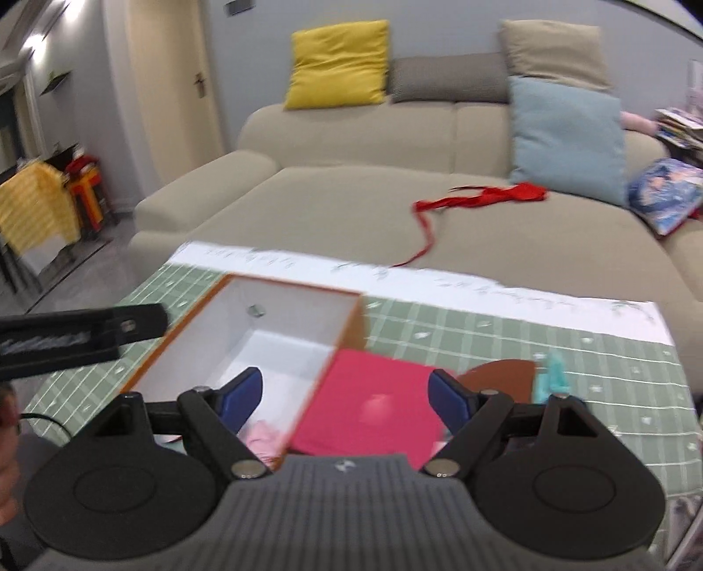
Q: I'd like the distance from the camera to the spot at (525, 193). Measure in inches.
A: 30.6 inches
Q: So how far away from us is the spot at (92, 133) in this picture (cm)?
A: 185.1 centimetres
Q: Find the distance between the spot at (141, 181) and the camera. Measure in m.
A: 2.014 metres
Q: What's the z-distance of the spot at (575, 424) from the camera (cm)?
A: 7.4 centimetres
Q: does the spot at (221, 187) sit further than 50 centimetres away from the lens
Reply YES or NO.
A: YES
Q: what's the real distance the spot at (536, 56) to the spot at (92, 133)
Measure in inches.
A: 118.6 inches
